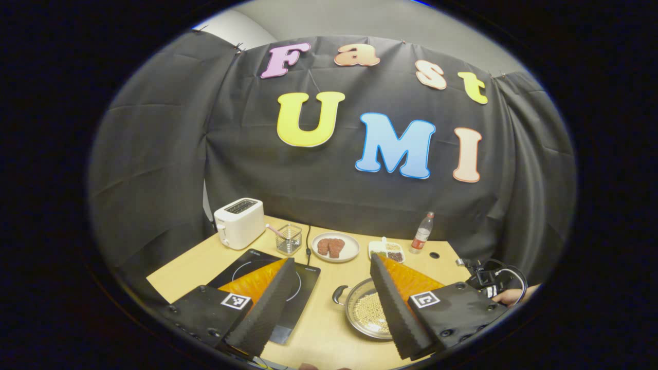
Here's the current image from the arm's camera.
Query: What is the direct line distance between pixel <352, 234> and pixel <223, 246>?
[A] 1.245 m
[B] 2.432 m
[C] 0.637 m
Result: C
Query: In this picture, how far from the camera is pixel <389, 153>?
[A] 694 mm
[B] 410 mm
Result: A
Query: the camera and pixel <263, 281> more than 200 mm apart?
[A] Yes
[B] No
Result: B
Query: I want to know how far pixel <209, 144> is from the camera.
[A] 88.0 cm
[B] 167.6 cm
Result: A
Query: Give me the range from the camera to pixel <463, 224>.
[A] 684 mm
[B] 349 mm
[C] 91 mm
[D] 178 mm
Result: A
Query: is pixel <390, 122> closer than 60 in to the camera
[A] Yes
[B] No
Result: A
